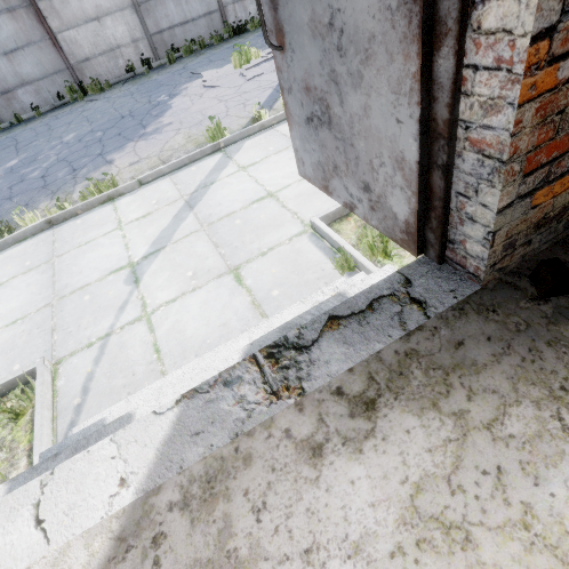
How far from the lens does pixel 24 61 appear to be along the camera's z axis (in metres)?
10.8

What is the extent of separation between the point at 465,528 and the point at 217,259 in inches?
133

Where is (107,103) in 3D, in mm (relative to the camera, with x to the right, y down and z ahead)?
(-5357, -5491, 10345)

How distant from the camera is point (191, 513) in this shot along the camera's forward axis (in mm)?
1277

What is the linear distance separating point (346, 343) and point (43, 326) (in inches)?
149

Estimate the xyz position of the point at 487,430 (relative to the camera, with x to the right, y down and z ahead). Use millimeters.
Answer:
(653, 467, 1276)

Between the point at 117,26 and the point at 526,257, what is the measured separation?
575 inches

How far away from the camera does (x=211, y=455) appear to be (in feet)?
4.58

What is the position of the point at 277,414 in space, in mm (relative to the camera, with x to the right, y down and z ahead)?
(-35, 494, 1452)

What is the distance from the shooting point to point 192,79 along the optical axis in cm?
995

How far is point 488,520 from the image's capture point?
1.12 m

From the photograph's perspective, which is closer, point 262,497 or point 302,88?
point 262,497

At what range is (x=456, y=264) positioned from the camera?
1.72m

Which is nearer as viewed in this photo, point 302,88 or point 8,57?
point 302,88

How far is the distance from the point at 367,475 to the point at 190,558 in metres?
0.61

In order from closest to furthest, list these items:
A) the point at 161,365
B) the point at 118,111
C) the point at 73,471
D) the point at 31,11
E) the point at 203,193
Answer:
the point at 73,471, the point at 161,365, the point at 203,193, the point at 118,111, the point at 31,11

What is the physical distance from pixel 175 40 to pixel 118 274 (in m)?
12.2

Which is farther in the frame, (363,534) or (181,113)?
(181,113)

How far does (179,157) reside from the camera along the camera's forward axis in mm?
6331

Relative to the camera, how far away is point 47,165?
771 cm

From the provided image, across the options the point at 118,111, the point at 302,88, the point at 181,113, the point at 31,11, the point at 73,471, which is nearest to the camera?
the point at 73,471

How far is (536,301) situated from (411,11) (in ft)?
3.89

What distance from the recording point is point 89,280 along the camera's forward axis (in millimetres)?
4360
